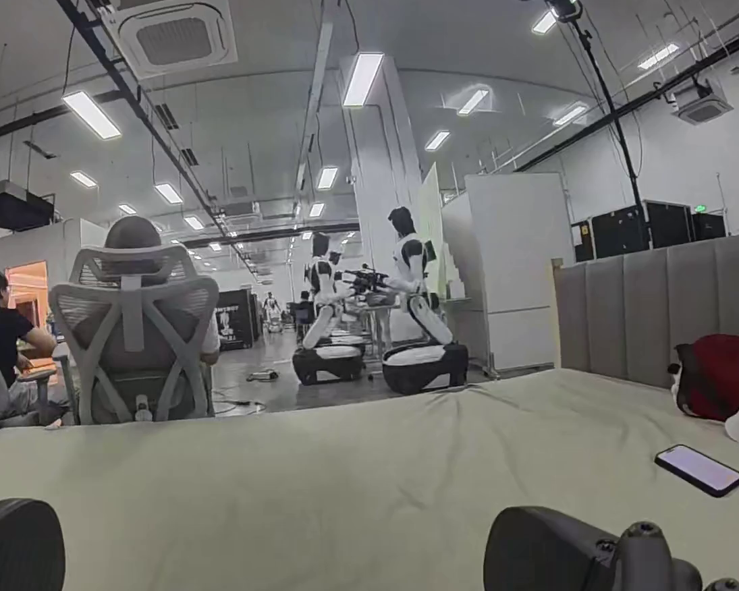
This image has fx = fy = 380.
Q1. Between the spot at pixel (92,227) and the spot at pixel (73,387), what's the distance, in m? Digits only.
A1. 6.65

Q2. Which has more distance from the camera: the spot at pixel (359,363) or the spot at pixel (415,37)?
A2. spot at pixel (415,37)

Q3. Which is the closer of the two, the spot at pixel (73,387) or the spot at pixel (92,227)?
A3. spot at pixel (73,387)

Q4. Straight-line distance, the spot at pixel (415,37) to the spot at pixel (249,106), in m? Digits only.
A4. 3.24

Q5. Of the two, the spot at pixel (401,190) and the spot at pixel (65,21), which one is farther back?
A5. spot at pixel (401,190)

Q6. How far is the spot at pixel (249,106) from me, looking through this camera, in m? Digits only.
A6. 6.41

